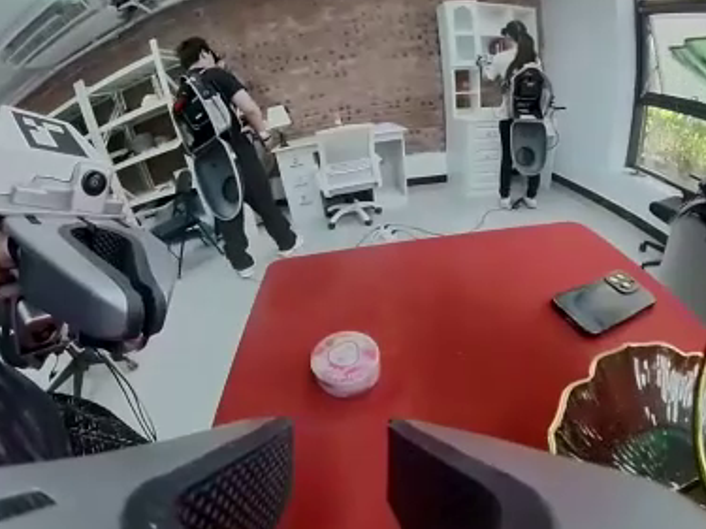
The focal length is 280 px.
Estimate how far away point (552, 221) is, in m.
2.065
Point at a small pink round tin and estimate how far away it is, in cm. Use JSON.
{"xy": [347, 362], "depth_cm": 26.6}
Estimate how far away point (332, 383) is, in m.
0.253
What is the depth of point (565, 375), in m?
0.226
